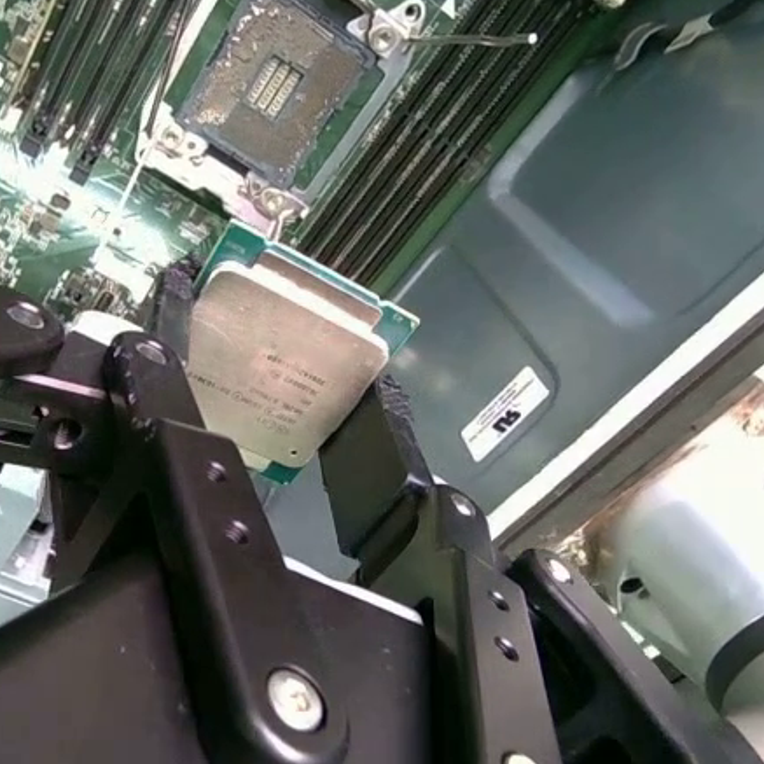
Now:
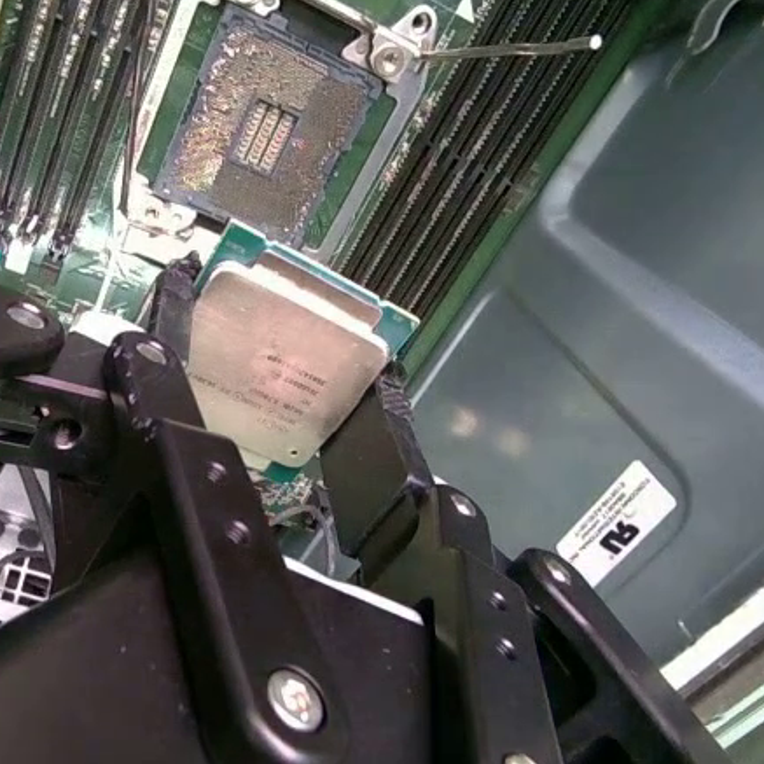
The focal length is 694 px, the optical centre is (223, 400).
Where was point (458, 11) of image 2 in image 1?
[443, 7]
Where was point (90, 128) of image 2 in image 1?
[131, 57]
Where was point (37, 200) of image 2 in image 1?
[76, 112]
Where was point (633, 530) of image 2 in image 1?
[516, 415]
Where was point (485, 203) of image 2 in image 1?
[445, 171]
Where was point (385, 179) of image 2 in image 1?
[367, 138]
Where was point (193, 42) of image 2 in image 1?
out of view
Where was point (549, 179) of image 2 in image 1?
[500, 158]
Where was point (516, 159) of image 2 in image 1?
[474, 138]
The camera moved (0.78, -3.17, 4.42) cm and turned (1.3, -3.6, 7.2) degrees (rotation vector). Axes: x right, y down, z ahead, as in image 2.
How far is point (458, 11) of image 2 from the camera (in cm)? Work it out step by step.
Match in image 1: (443, 7)
Lens distortion: small
With the camera's turn undone = (443, 7) rotated by (-1.3, 3.6, -7.2) degrees = (438, -7)
Disparity in x = 438 - 458 = -20 px
Pixels from centre = 438 - 223 = 215 px
Depth = (focal length × move right - pixels from centre × move ahead) / disparity = (694 × 0.78 - 215 × 4.42) / (-20) = (541.32 - 950.3) / (-20) = -408.98 / (-20) = 20.4 cm
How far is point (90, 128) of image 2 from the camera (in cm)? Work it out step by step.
Match in image 1: (131, 57)
Lens distortion: small
With the camera's turn undone = (131, 57) rotated by (-1.3, 3.6, -7.2) degrees = (135, 90)
Disparity in x = 135 - 90 = 45 px
Pixels from centre = 135 - 223 = -88 px
Depth = (focal length × move right - pixels from centre × move ahead) / disparity = (694 × 0.78 - (-88) × 4.42) / 45 = (541.32 - (-388.96)) / 45 = 930.28 / 45 = 20.7 cm
